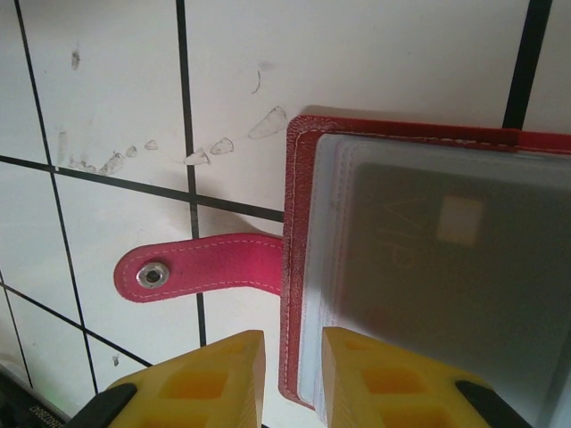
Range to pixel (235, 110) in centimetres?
The depth is 11.5 centimeters.
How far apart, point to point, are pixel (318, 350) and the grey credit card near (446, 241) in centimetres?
About 5.7 centimeters apart.
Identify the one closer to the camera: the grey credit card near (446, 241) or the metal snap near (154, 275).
The grey credit card is nearer.
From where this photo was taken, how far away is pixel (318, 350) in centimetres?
I'd say 11.5 centimeters.
